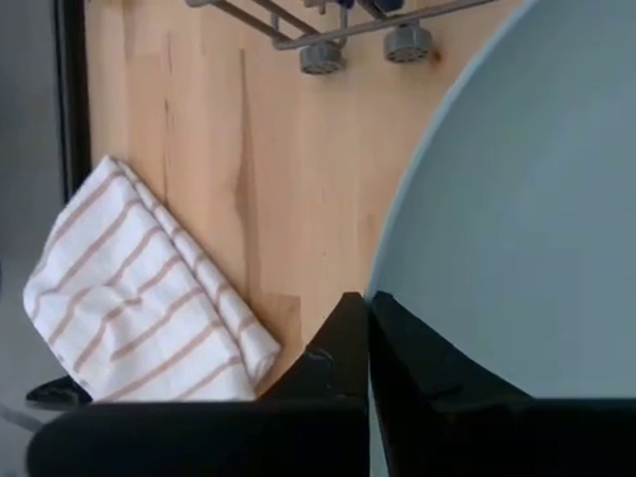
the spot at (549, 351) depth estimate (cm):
12.0
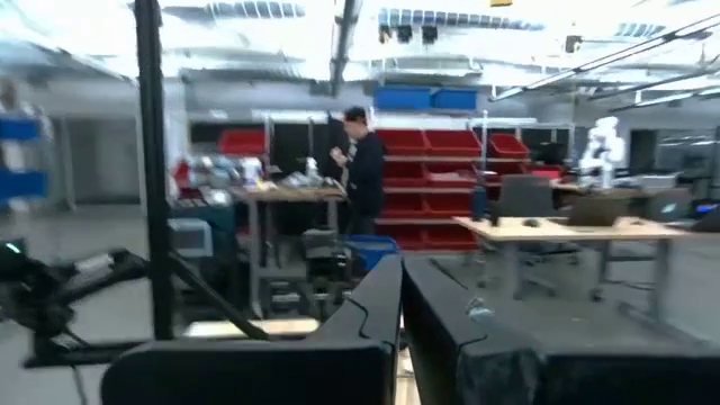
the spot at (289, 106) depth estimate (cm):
462.0
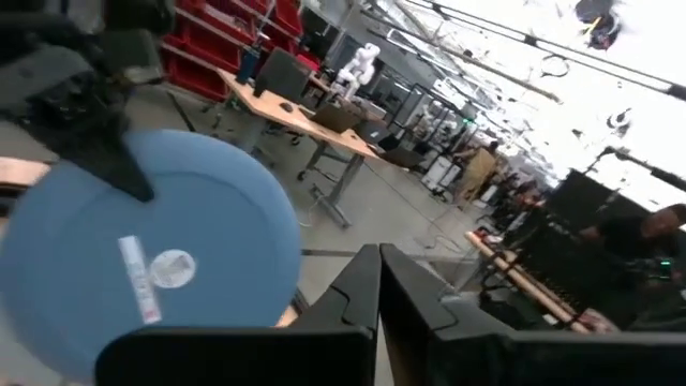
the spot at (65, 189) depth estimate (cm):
28.5
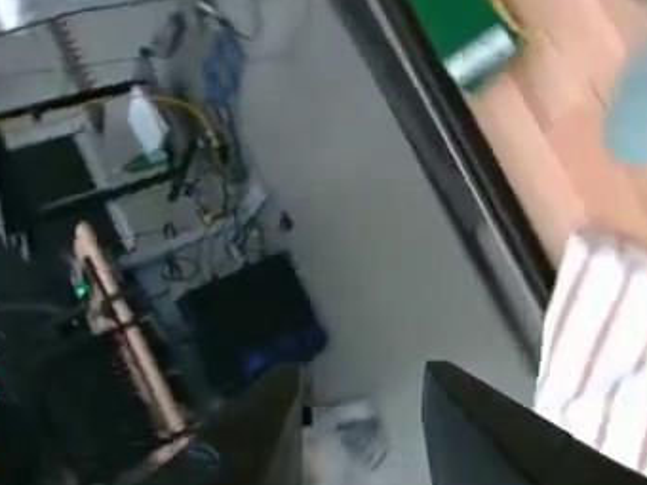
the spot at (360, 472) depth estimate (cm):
282.6
